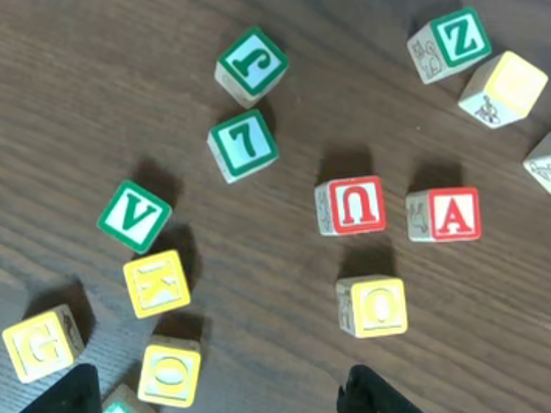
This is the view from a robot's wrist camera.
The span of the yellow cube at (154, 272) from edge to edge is 0.030 m.
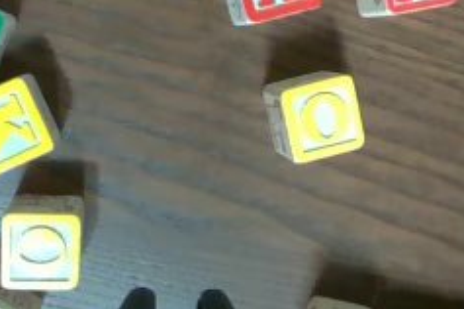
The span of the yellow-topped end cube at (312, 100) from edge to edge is 0.036 m.
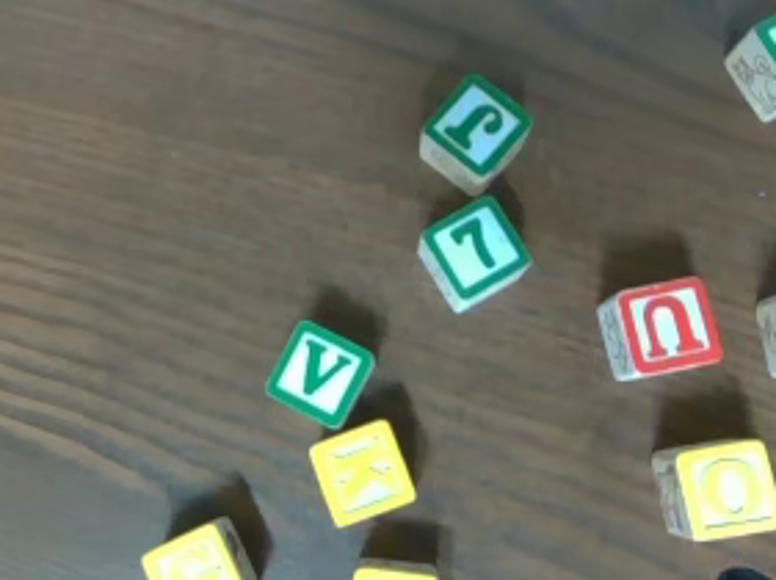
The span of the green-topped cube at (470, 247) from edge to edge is 0.032 m.
